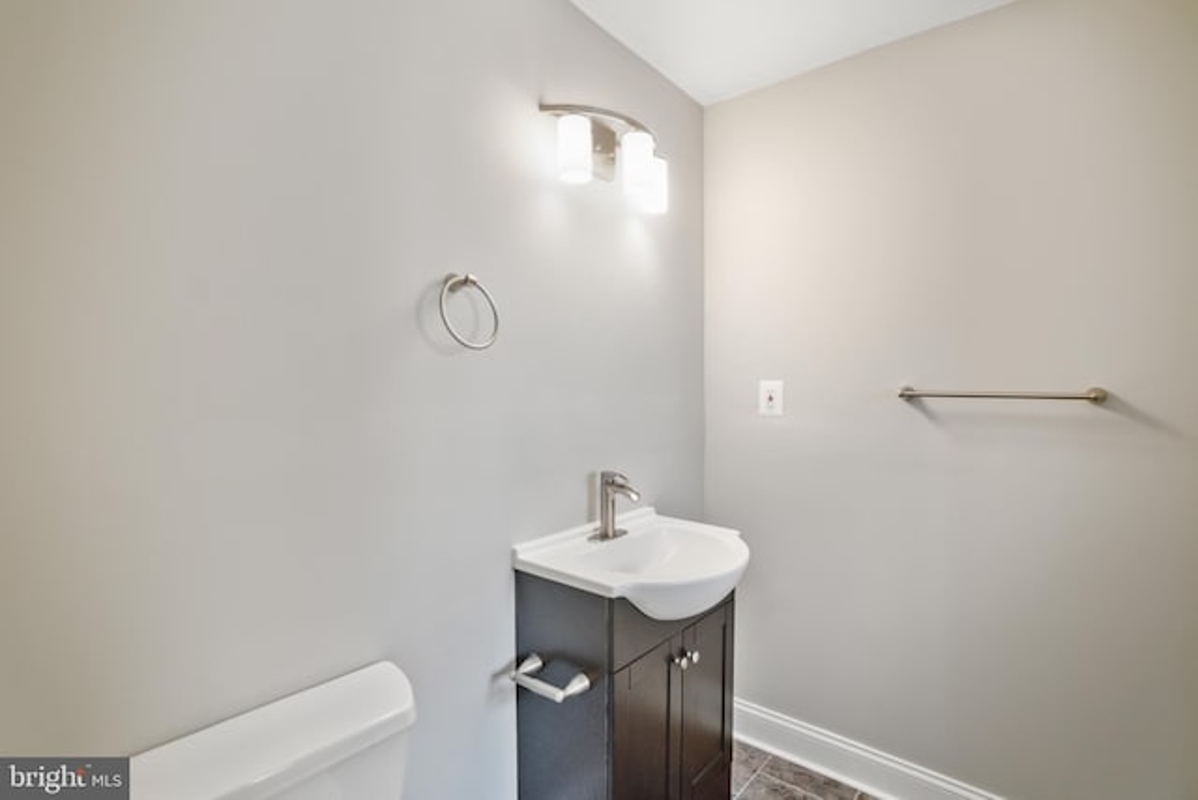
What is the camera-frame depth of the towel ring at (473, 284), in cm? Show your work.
Edges: (468, 273), (468, 350)
Real size parallel to the image plane ≈ 17.6 cm
Size in pixels = 350 - 273 = 77 px
Focal length ≈ 540 px
Depth = focal length * real size / size in pixels = 540 * 17.6 / 77 = 123.4 cm
